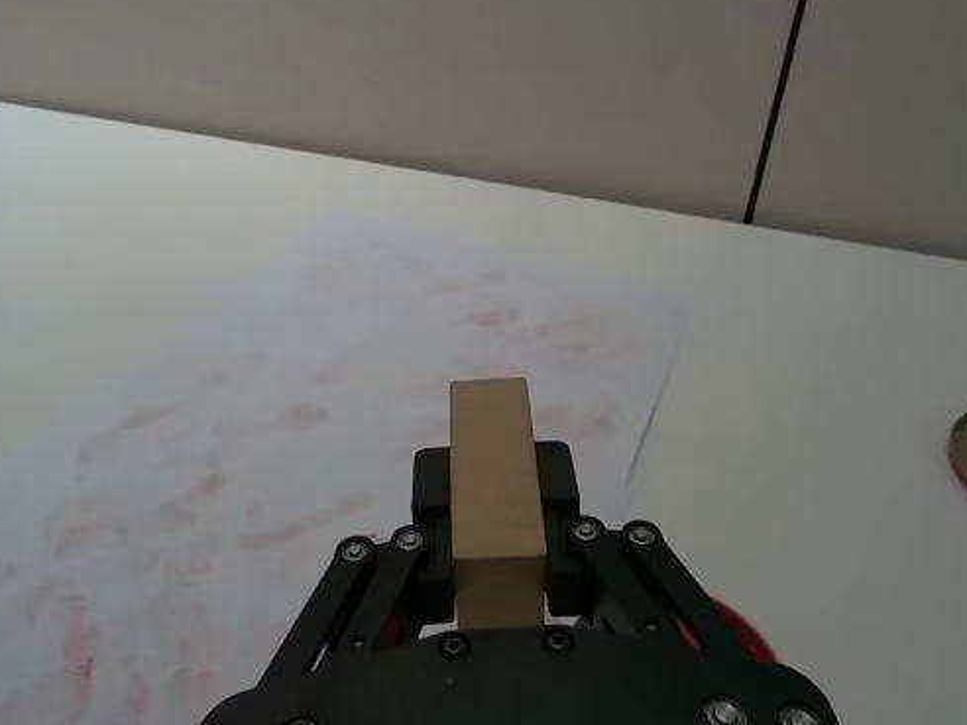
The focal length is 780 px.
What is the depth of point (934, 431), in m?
0.312
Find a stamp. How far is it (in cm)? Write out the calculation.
Location: (494, 476)
Edges: (451, 505), (539, 500)
Apparent span = sqrt((539 - 451)^2 + (505 - 500)^2) = 88 px
Real span ≈ 1.8 cm
Distance = focal length * real span / apparent span = 780 * 1.8 / 88 = 16.0 cm
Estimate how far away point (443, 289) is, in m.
0.382
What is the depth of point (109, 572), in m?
0.245
